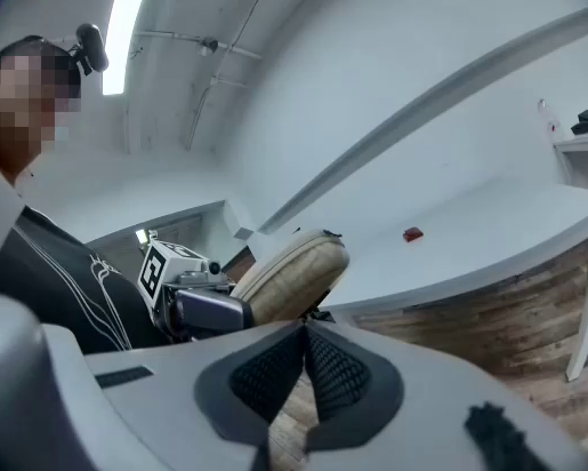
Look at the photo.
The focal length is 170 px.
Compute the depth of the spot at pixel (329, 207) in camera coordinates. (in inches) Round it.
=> 65in
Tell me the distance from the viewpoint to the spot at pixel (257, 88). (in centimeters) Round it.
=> 155cm
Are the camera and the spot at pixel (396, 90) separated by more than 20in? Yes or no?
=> yes
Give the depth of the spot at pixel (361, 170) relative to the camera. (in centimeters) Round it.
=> 132cm
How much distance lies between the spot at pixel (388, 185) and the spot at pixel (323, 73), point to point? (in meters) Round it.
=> 1.08m
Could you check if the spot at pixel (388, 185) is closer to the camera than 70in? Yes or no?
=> yes
